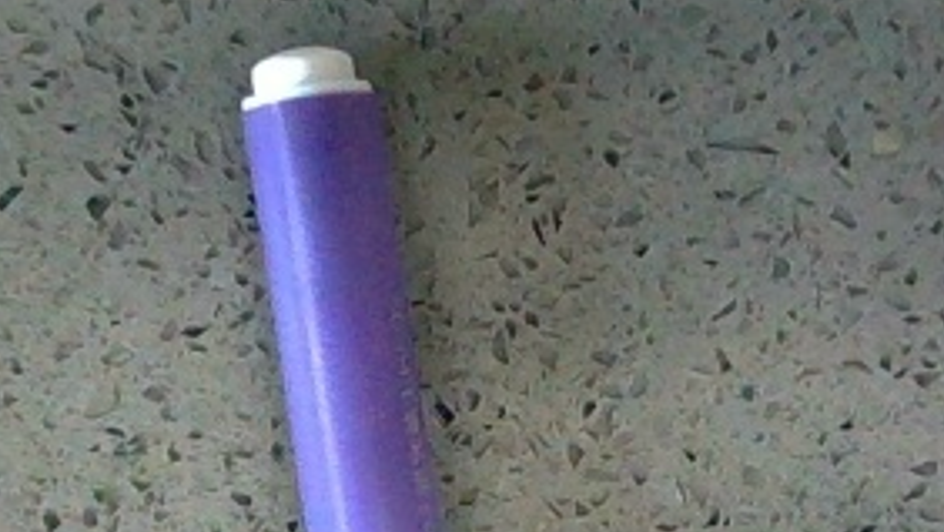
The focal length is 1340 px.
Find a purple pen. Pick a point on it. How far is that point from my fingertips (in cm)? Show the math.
Where the fingertips would meet: pixel (481, 398), depth ≈ 10.2 cm
Purple pen: pixel (316, 132), depth ≈ 15.2 cm
Forward = object depth − fingertip depth = 15.2 − 10.2 = 5.0 cm
Right of the fingertips ≈ -1.4 cm
Down from the fingertips ≈ -2.0 cm
Distance = √(forward² + right² + down²) = √(5.0² + (-1.4)² + (-2.0)²) = 5.6 cm
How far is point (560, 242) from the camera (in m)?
0.163
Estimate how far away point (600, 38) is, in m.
0.166
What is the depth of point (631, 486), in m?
0.160
